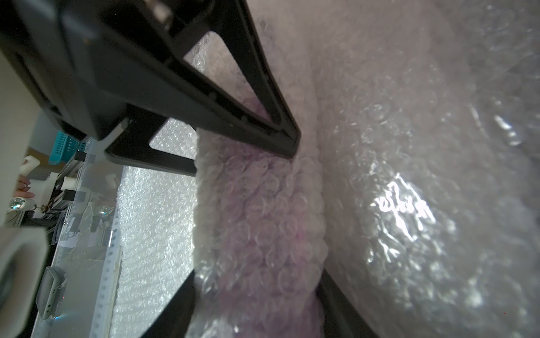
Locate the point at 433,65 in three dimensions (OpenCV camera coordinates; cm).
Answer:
(9.0, -4.8, 9.7)

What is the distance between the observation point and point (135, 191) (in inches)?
11.90

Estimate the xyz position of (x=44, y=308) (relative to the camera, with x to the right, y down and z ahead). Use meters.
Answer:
(-0.492, 0.303, 0.432)

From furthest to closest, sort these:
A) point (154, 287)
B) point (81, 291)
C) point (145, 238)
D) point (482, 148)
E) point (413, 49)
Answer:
point (81, 291)
point (145, 238)
point (154, 287)
point (413, 49)
point (482, 148)

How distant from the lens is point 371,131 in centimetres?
10.8

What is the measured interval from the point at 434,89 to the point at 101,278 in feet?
1.491

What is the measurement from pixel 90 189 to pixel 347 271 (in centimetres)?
62.3

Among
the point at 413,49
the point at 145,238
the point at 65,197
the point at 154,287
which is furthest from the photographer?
the point at 65,197

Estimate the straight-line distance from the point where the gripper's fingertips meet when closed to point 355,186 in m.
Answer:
0.068

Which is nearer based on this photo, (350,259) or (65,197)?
(350,259)

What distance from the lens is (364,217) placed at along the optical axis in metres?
0.101

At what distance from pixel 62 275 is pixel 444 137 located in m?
0.722

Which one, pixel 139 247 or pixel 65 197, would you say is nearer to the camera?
pixel 139 247

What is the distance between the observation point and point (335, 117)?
0.122 metres

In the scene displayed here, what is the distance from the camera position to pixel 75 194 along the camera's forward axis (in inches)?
23.25

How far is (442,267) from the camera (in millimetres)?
80

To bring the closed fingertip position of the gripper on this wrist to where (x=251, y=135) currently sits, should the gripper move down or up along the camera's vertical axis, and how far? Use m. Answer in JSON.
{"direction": "up", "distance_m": 0.064}

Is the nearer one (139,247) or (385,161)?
(385,161)

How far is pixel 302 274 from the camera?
7.6 cm

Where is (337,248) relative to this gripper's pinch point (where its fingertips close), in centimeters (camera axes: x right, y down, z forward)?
(4.3, -0.8, 1.1)

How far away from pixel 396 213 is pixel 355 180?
24 millimetres

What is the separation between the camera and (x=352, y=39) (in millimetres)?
129

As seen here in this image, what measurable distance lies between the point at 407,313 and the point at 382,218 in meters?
0.038

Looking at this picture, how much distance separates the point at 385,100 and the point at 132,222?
335 millimetres

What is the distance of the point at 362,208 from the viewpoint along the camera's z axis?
0.103 m

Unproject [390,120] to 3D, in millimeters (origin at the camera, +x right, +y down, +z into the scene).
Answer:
(72, -23, 104)

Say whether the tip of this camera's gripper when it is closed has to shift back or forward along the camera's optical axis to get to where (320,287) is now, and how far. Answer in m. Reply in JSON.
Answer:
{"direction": "back", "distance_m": 0.017}
